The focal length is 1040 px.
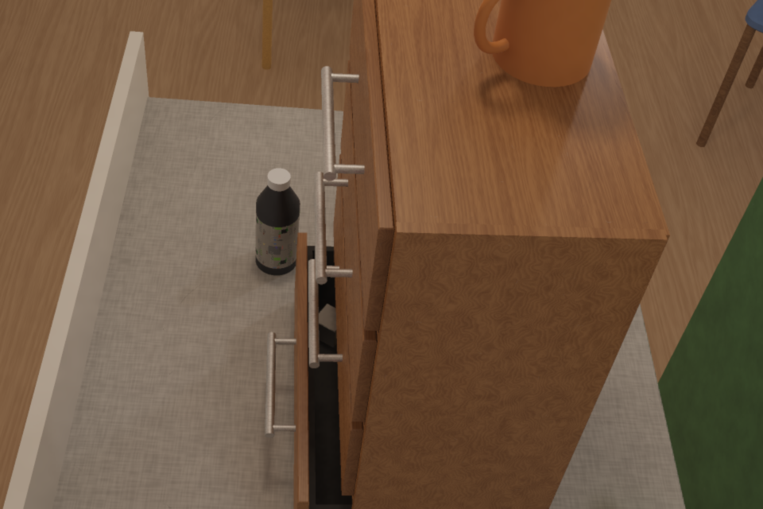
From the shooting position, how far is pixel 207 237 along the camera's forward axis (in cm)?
149.2

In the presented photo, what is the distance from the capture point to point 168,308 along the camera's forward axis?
1.40 m

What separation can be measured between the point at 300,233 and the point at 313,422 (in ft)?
0.89

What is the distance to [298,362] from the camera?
119.3cm

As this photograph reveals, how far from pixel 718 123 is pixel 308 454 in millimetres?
2442

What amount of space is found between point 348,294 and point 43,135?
6.790 ft

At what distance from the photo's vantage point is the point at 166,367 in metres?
1.33

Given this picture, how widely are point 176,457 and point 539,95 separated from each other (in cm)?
65.3

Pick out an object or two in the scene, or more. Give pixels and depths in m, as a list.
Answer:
- bottle [276, 225]: 1.381 m

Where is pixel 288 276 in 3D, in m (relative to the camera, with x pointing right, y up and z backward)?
(-0.131, -0.031, -1.458)

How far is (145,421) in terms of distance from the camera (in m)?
1.28

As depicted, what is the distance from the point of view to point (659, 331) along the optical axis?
8.566 ft

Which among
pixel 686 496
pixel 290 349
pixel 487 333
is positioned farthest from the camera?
pixel 686 496

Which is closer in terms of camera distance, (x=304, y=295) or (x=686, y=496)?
(x=304, y=295)

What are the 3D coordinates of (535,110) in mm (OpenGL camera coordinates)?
(128, 120, -864)

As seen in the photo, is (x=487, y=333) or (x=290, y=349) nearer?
(x=487, y=333)

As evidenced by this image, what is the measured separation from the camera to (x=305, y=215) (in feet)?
5.05

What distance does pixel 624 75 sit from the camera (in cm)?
331.3
